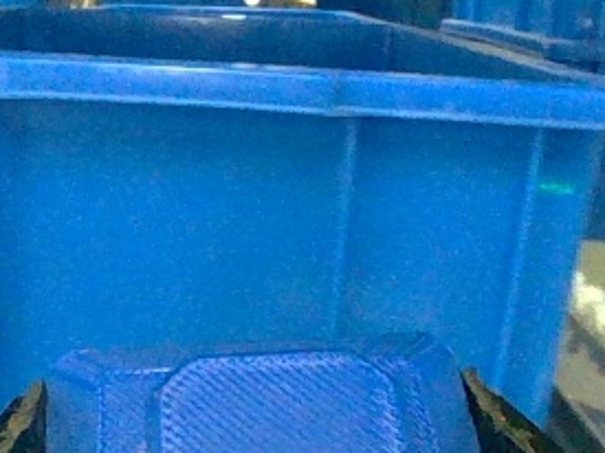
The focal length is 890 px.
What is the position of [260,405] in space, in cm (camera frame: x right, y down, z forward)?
(-0.4, 1.6, 7.7)

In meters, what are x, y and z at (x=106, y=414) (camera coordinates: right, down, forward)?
(-0.018, 0.017, 0.078)

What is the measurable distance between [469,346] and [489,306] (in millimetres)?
17

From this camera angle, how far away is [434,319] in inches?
13.65

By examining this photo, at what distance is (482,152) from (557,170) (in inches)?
1.14

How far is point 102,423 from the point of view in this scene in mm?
78

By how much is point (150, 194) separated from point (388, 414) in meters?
0.252

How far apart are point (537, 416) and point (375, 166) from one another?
124 mm

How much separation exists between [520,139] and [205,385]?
0.876 ft

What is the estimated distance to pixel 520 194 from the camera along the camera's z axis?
335mm

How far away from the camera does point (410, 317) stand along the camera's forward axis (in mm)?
346

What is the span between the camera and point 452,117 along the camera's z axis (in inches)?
12.44

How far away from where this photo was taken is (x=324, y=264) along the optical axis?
13.21 inches

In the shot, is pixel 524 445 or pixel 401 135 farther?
pixel 401 135

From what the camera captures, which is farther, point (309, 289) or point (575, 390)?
point (575, 390)

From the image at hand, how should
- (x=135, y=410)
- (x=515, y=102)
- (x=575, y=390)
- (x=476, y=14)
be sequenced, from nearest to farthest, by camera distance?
(x=135, y=410)
(x=515, y=102)
(x=575, y=390)
(x=476, y=14)

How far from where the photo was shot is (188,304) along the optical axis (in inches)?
13.26

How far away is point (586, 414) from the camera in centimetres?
43.7

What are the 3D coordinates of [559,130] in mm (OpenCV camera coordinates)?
(89, -34, 330)

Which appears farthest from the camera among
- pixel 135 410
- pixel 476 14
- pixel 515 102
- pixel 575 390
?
pixel 476 14

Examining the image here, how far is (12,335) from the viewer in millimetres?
336

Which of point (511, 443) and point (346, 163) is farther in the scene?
point (346, 163)

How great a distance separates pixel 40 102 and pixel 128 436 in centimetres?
25.2
